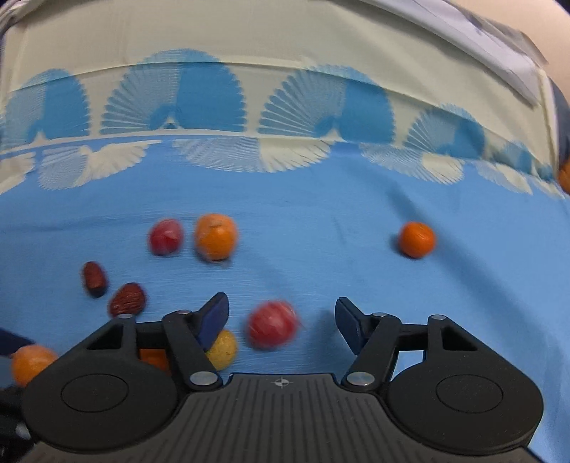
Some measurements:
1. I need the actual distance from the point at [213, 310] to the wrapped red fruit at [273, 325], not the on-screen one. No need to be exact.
Just about 0.04 m.
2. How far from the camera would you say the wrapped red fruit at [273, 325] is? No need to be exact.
0.13 m from the camera.
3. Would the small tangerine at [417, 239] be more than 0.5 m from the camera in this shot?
no
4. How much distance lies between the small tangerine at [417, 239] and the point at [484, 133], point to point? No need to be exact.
Straight line: 0.54 m.
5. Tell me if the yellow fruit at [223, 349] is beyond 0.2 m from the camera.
no
